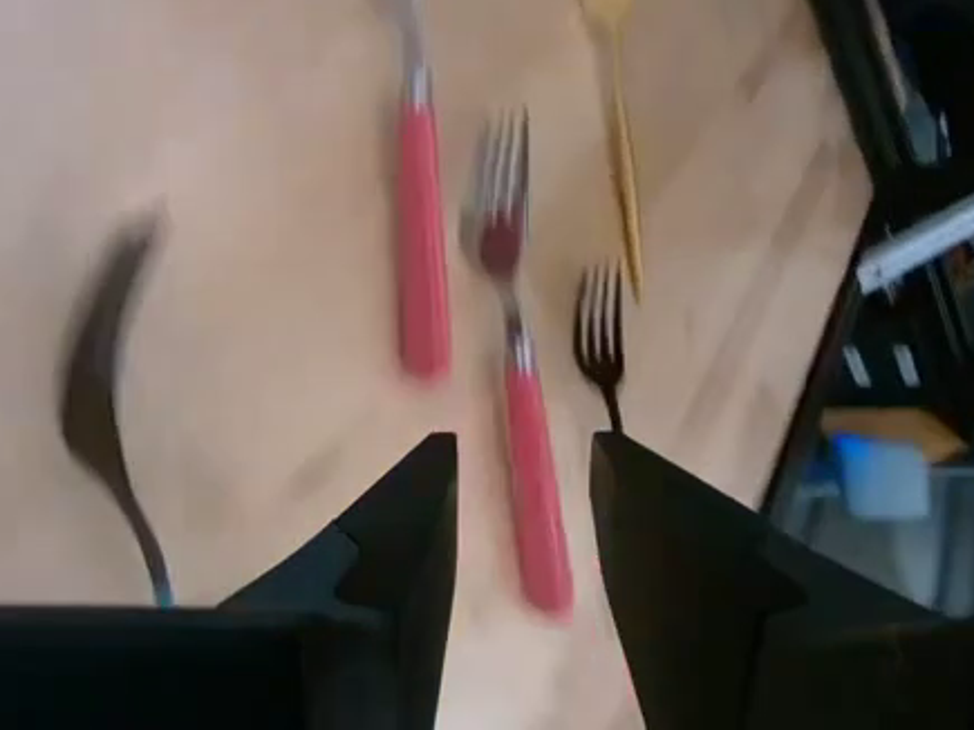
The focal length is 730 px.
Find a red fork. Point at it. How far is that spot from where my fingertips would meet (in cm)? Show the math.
Where the fingertips would meet: at (521, 461), depth ~ 11.0 cm
Red fork: at (518, 428), depth ~ 27.3 cm
Ahead = object depth - fingertip depth = 27.3 - 11.0 = 16.3 cm
Right of the fingertips ~ 1.4 cm
Down from the fingertips ~ 1.6 cm
Straight-line distance = sqrt(ahead**2 + right**2 + down**2) = sqrt(16.3**2 + 1.4**2 + 1.6**2) = 16.4 cm
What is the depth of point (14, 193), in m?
0.172
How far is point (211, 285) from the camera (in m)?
0.204
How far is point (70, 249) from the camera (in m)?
0.179
